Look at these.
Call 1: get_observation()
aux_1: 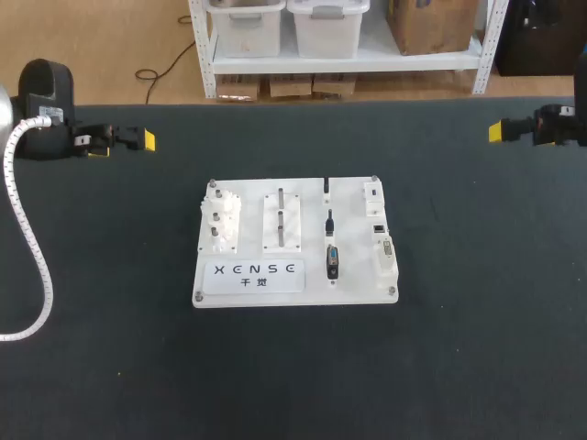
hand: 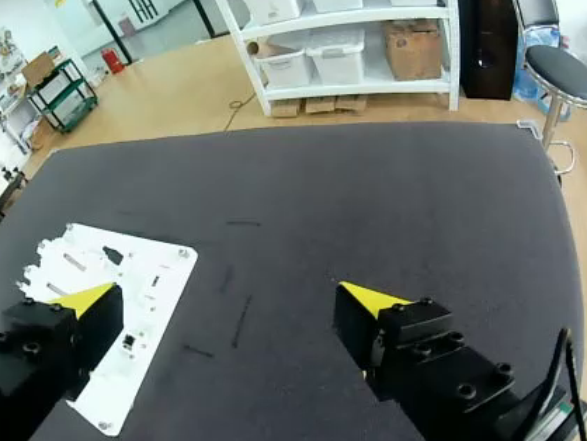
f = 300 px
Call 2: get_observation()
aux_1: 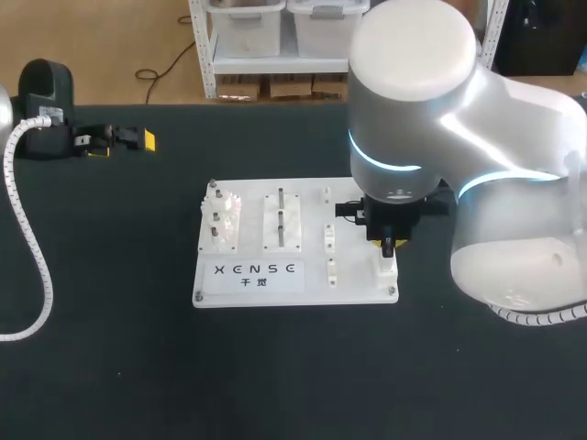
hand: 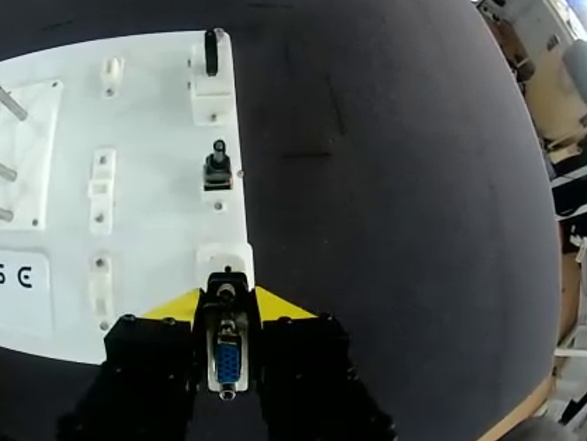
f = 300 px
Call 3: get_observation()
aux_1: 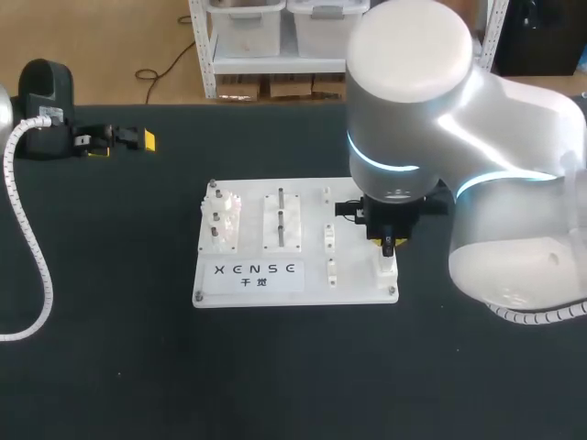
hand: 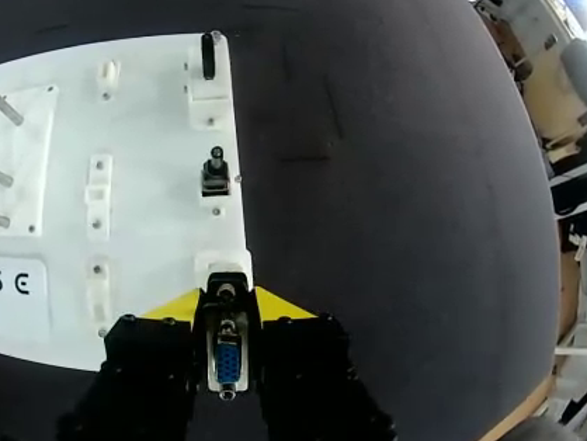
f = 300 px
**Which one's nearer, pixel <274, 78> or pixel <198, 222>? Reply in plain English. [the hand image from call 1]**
Looks like pixel <198, 222>.

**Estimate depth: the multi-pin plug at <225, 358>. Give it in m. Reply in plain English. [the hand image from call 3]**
The multi-pin plug at <225, 358> sits about 0.097 m away.

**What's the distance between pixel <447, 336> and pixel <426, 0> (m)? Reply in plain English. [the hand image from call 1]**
About 1.373 m apart.

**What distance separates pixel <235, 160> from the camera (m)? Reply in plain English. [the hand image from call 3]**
Approximately 0.192 m.

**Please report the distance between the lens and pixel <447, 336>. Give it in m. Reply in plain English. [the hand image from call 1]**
It's about 0.077 m away.

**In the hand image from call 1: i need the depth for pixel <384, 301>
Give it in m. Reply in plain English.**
It's about 0.097 m away.

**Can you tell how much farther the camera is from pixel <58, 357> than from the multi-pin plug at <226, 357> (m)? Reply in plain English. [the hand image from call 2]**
Close to 0.044 m.

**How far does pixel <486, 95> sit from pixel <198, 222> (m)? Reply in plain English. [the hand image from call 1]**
1.559 m

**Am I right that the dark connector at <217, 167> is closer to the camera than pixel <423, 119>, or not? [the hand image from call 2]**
yep

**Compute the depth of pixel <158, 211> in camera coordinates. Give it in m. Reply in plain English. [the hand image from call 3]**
0.173 m from the camera.

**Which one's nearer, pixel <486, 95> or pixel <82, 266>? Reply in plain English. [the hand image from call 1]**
That would be pixel <82, 266>.

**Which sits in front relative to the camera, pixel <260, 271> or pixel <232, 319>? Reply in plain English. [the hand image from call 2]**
Pixel <232, 319> is in front.

